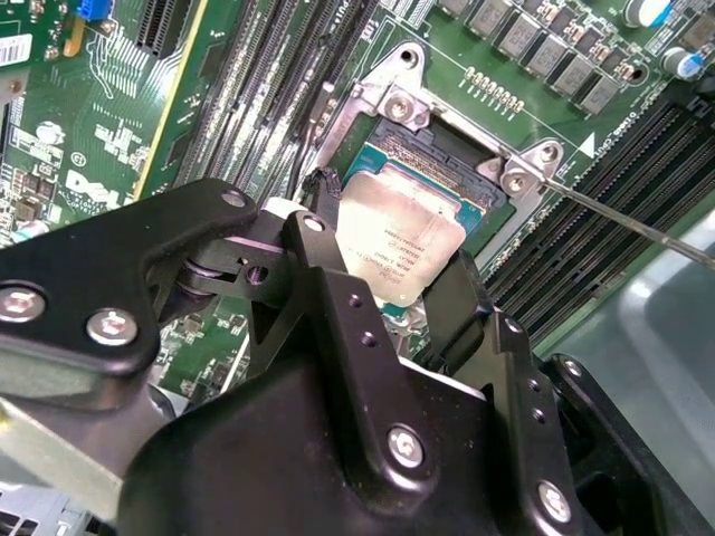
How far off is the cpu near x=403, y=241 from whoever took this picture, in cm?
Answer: The cpu near x=403, y=241 sits about 15.0cm away.
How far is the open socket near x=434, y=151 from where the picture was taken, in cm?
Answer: Its depth is about 14.7cm.
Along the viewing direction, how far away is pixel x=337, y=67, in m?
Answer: 0.135m from the camera.
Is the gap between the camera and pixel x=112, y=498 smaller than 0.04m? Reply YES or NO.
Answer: NO
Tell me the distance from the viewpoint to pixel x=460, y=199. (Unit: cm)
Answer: About 15.1cm from the camera.
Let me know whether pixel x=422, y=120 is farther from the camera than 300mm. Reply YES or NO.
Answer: NO
